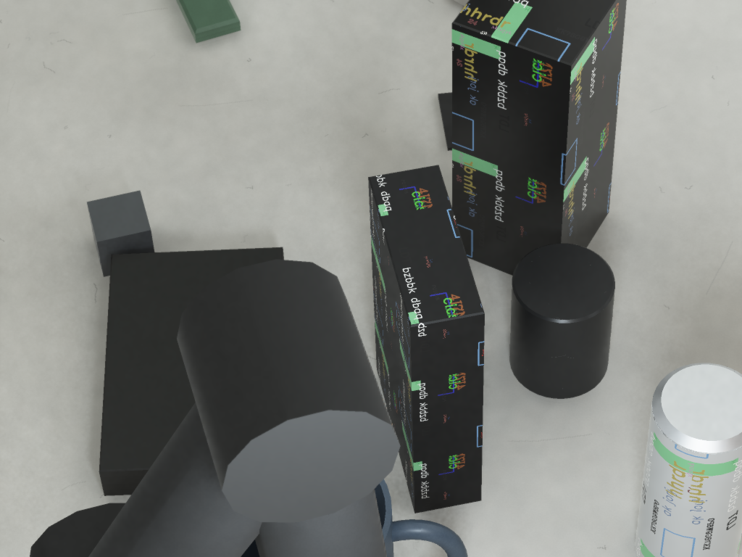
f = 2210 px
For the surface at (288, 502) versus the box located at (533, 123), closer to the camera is the surface at (288, 502).
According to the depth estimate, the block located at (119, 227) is 1.27 meters from the camera.
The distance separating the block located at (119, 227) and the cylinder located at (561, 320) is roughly 0.27 meters.
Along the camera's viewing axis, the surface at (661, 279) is 1.27 meters out.
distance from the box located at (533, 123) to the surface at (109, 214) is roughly 0.26 meters
